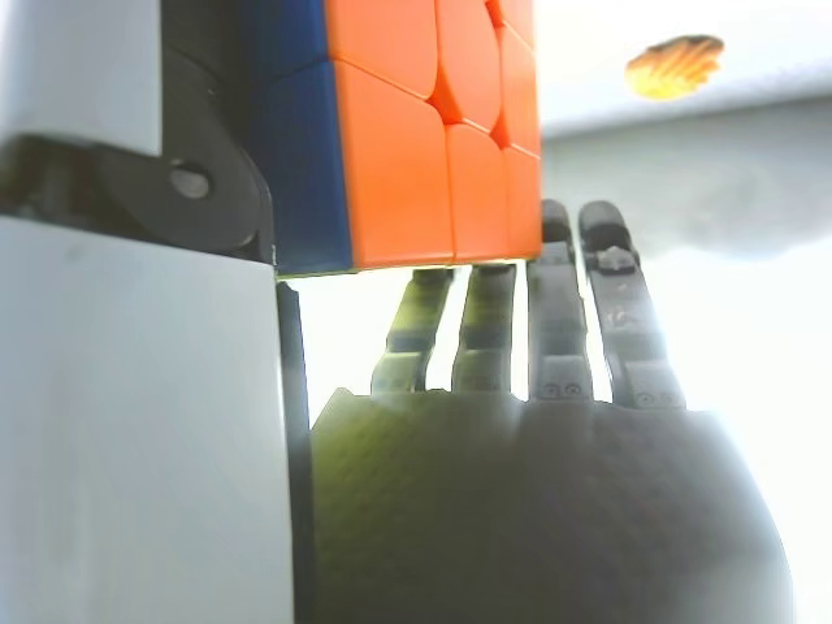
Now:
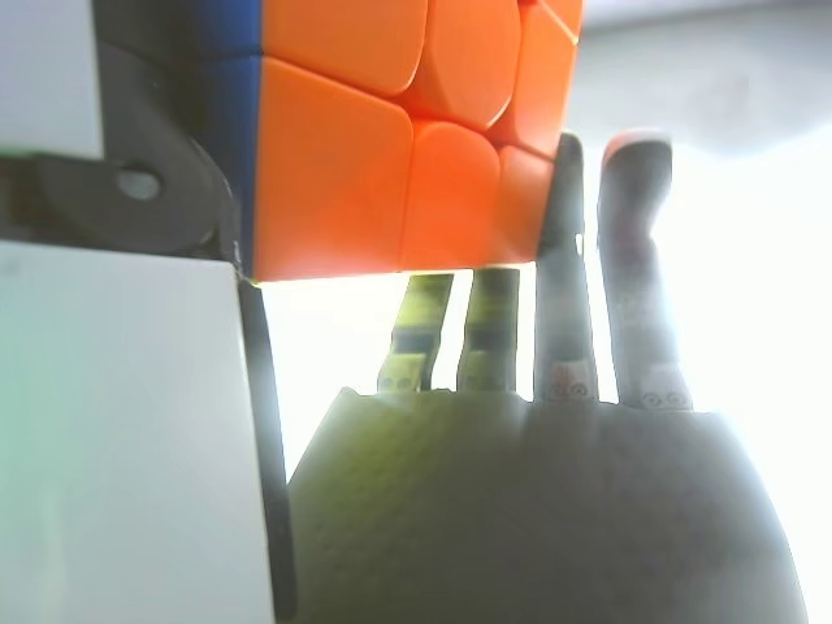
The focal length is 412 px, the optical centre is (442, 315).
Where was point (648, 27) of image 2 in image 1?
[645, 129]
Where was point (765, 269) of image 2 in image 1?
[785, 370]
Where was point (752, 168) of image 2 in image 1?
[763, 268]
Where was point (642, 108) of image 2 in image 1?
[646, 208]
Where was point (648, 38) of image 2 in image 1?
[646, 139]
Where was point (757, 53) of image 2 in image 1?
[759, 154]
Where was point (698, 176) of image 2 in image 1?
[709, 276]
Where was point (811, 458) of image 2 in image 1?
out of view
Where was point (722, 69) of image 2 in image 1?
[724, 170]
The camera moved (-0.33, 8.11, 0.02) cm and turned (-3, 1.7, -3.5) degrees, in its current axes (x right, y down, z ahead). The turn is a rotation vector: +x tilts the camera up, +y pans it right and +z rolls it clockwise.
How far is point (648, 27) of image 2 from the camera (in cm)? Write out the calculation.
Match in image 1: (645, 129)
Lens distortion: too large to triangulate
Estimated depth ≈ 33.9 cm
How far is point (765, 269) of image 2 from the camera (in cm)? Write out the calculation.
Match in image 1: (785, 370)
Lens distortion: too large to triangulate
Estimated depth ≈ 32.5 cm
